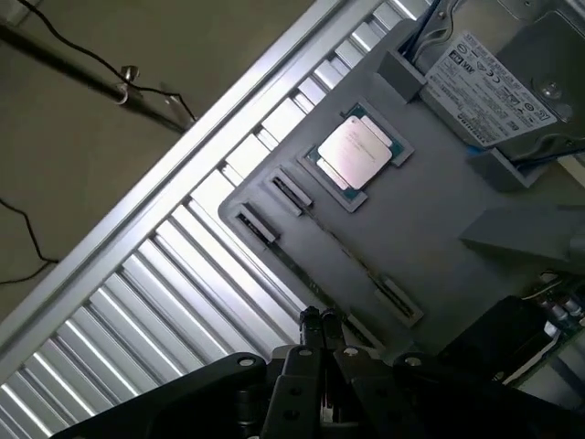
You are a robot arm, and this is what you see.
> Need depth of the ram located at <340, 245> from the camera.
about 0.267 meters
> Could you estimate how far the point at <330, 58> is from the camera?
about 0.277 meters
> Guess how far the gray holder located at <430, 230> is from the lens.
about 0.265 meters
> The hard drive located at <498, 74> is how far from the camera?
about 0.173 meters
> Estimate how far the point at <491, 44> lies from the ram located at <340, 245> in the physical scene.
about 0.153 meters
